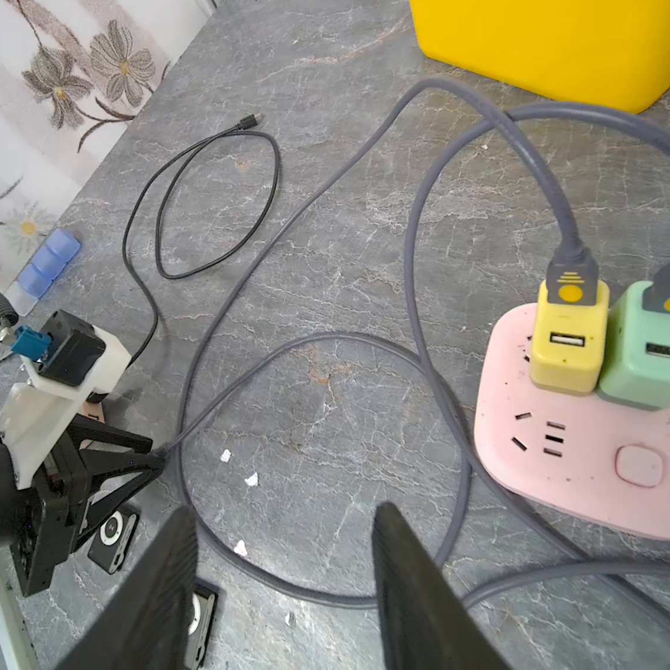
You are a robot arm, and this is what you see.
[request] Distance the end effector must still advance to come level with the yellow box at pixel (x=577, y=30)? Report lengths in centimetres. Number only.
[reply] 23.6
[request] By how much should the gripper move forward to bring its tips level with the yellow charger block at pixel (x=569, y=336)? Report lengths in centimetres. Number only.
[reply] 8.5
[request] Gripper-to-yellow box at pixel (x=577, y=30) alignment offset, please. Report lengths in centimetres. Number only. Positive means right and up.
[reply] +18.7, +12.0
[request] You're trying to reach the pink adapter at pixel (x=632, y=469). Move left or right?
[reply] right
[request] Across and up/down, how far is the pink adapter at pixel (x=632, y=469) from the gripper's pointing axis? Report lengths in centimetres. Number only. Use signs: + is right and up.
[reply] +15.5, -5.1
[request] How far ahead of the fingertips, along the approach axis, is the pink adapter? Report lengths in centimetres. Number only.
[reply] 6.5
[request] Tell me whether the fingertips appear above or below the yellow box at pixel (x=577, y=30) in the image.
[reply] below
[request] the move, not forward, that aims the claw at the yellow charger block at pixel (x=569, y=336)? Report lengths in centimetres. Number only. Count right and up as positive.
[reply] +12.4, +0.1
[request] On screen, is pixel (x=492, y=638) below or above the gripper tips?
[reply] below
